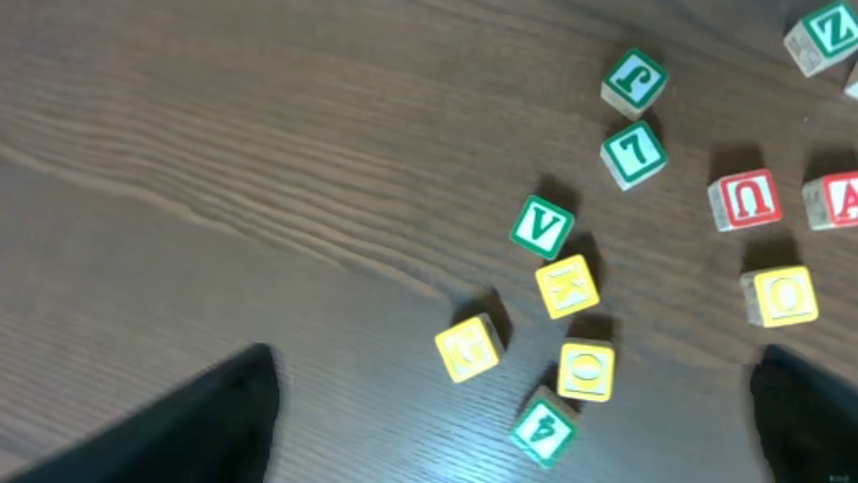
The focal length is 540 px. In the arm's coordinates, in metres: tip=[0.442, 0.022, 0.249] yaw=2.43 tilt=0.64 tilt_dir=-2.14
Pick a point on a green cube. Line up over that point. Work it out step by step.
Green cube: pixel (543, 225)
Spot straight below the gripper: (548, 312)
Gap right in the image ≈ -0.003 m
Gap up in the image ≈ 0.051 m
Image right, in the arm's axes = (cos(yaw), sin(yaw)) = (cos(2.43), sin(2.43)) = (-0.757, 0.653)
Image up, in the arm's axes = (-sin(yaw), cos(yaw)) = (-0.653, -0.757)
Move = gap right * image right + gap up * image up = -0.003 * (-0.757, 0.653) + 0.051 * (-0.653, -0.757) = (-0.031, -0.041) m
New position = tip + move = (0.442, 0.022) + (-0.031, -0.041) = (0.411, -0.019) m
Distance to move = sqrt((-0.031)^2 + (-0.041)^2) = 0.051 m
Lined up before moving (within 0.02 m)? 0.051 >= 0.02, so no
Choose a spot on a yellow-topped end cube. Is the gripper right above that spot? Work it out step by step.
Yellow-topped end cube: pixel (586, 358)
Spot straight below the gripper: (548, 312)
Gap right in the image ≈ 0.022 m
Gap up in the image ≈ -0.025 m
Image right, in the arm's axes = (cos(yaw), sin(yaw)) = (cos(2.43), sin(2.43)) = (-0.757, 0.653)
Image up, in the arm's axes = (-sin(yaw), cos(yaw)) = (-0.653, -0.757)
Move = gap right * image right + gap up * image up = 0.022 * (-0.757, 0.653) + (-0.025) * (-0.653, -0.757) = (0.000, 0.033) m
New position = tip + move = (0.442, 0.022) + (0.000, 0.033) = (0.442, 0.055) m
Distance to move = sqrt(0.000^2 + 0.033^2) = 0.033 m
Lined up (within 0.02 m)? 0.033 >= 0.02, so no
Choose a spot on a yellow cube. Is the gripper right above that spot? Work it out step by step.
Yellow cube: pixel (564, 277)
Spot straight below the gripper: (548, 312)
Gap right in the image ≈ 0.009 m
Gap up in the image ≈ 0.021 m
Image right, in the arm's axes = (cos(yaw), sin(yaw)) = (cos(2.43), sin(2.43)) = (-0.757, 0.653)
Image up, in the arm's axes = (-sin(yaw), cos(yaw)) = (-0.653, -0.757)
Move = gap right * image right + gap up * image up = 0.009 * (-0.757, 0.653) + 0.021 * (-0.653, -0.757) = (-0.021, -0.010) m
New position = tip + move = (0.442, 0.022) + (-0.021, -0.010) = (0.421, 0.012) m
Distance to move = sqrt((-0.021)^2 + (-0.010)^2) = 0.023 m
Lined up (within 0.02 m)? 0.023 >= 0.02, so no
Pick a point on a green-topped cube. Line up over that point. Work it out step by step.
Green-topped cube: pixel (633, 157)
Spot straight below the gripper: (548, 312)
Gap right in the image ≈ 0.051 m
Gap up in the image ≈ 0.091 m
Image right, in the arm's axes = (cos(yaw), sin(yaw)) = (cos(2.43), sin(2.43)) = (-0.757, 0.653)
Image up, in the arm's axes = (-sin(yaw), cos(yaw)) = (-0.653, -0.757)
Move = gap right * image right + gap up * image up = 0.051 * (-0.757, 0.653) + 0.091 * (-0.653, -0.757) = (-0.098, -0.036) m
New position = tip + move = (0.442, 0.022) + (-0.098, -0.036) = (0.344, -0.014) m
Distance to move = sqrt((-0.098)^2 + (-0.036)^2) = 0.104 m
Lined up before moving (within 0.02 m)? 0.104 >= 0.02, so no
